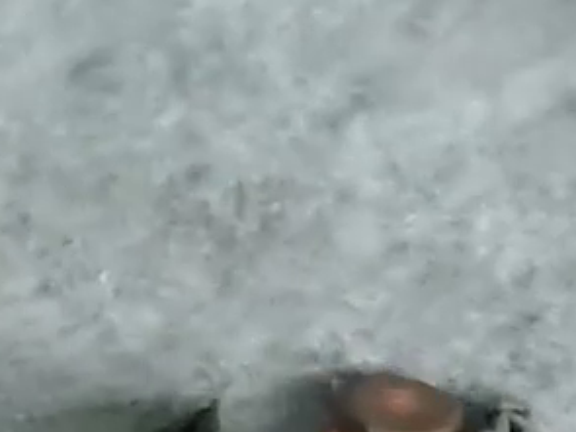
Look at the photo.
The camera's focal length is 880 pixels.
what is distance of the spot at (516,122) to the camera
approximately 4.4 inches

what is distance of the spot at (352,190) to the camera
approximately 4.5 inches

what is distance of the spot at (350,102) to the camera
approximately 4.4 inches

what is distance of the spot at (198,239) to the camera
approximately 4.6 inches

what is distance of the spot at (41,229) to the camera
approximately 4.6 inches

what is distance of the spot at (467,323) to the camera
approximately 4.7 inches

